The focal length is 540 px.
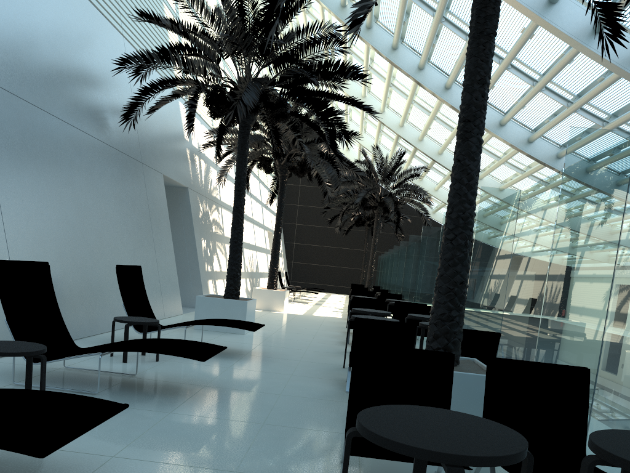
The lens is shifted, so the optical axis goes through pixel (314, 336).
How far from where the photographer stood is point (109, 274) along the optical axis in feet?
30.0

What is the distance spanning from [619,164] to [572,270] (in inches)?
33.9

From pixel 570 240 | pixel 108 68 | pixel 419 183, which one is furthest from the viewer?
pixel 419 183

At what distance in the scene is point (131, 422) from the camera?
14.1 feet

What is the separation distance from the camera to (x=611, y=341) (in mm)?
4156

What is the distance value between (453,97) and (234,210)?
8785mm

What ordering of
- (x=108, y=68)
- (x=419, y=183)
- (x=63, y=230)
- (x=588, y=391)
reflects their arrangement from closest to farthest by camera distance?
(x=588, y=391) → (x=63, y=230) → (x=108, y=68) → (x=419, y=183)

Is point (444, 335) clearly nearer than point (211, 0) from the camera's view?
Yes

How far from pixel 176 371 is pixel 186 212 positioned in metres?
9.14

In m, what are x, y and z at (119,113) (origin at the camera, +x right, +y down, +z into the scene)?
(-3.76, -4.30, 10.34)

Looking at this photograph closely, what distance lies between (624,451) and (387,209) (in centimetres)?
2149

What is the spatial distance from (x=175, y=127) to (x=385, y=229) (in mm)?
22320

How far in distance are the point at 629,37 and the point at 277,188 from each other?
10756 millimetres

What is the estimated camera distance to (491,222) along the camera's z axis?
22.9ft

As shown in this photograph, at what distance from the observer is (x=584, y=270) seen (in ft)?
13.9

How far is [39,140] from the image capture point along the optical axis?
7.44 metres

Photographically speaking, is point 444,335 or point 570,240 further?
point 444,335

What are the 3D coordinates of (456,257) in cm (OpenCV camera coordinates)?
(125, -70, 475)

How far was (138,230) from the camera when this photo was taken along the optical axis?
10.6 meters

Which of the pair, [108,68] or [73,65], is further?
[108,68]

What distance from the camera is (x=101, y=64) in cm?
974

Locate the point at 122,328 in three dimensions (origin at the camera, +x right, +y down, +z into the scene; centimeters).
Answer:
(-339, -14, 946)

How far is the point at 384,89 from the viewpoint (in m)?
19.1
